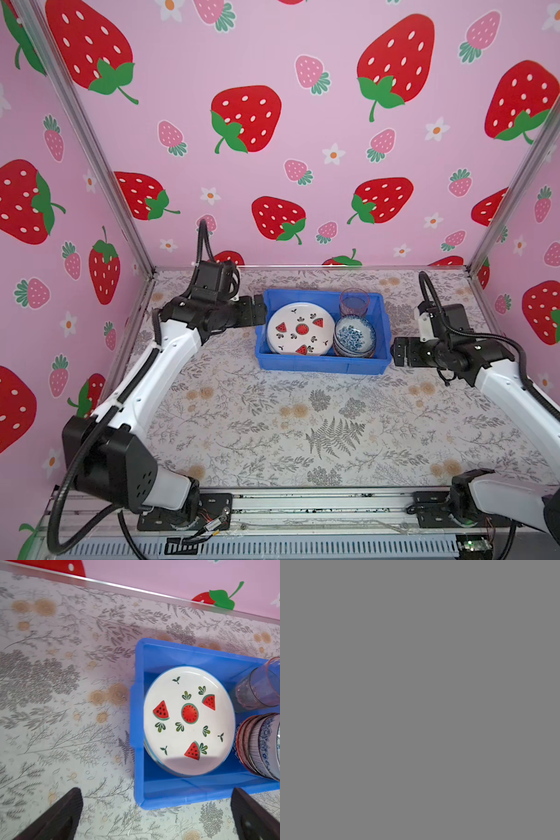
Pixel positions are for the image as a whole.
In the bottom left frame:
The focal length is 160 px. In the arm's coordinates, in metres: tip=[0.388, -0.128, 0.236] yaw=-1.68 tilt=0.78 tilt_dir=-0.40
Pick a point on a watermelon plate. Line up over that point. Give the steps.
Watermelon plate: pixel (189, 721)
Spot straight below the gripper: (124, 767)
Gap right in the image ≈ 0.125 m
Gap up in the image ≈ 0.082 m
Image right, in the arm's axes = (cos(yaw), sin(yaw)) = (cos(-1.68), sin(-1.68)) = (-0.109, -0.994)
Image up, in the arm's axes = (-sin(yaw), cos(yaw)) = (0.994, -0.109)
Move = gap right * image right + gap up * image up = 0.125 * (-0.109, -0.994) + 0.082 * (0.994, -0.109) = (0.068, -0.133) m
Target = tip + move = (0.388, -0.128) + (0.068, -0.133) = (0.456, -0.261) m
Length of the move = sqrt(0.068^2 + (-0.133)^2) = 0.149 m
Lined up already (within 0.02 m)? 0.149 >= 0.02, so no
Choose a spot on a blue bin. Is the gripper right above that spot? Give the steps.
Blue bin: pixel (182, 793)
Spot straight below the gripper: (124, 767)
Gap right in the image ≈ 0.081 m
Gap up in the image ≈ -0.031 m
Image right, in the arm's axes = (cos(yaw), sin(yaw)) = (cos(-1.68), sin(-1.68)) = (-0.109, -0.994)
Image up, in the arm's axes = (-sin(yaw), cos(yaw)) = (0.994, -0.109)
Move = gap right * image right + gap up * image up = 0.081 * (-0.109, -0.994) + (-0.031) * (0.994, -0.109) = (-0.040, -0.077) m
Target = tip + move = (0.388, -0.128) + (-0.040, -0.077) = (0.348, -0.205) m
Length of the move = sqrt((-0.040)^2 + (-0.077)^2) = 0.087 m
Lined up (within 0.02 m)? 0.087 >= 0.02, so no
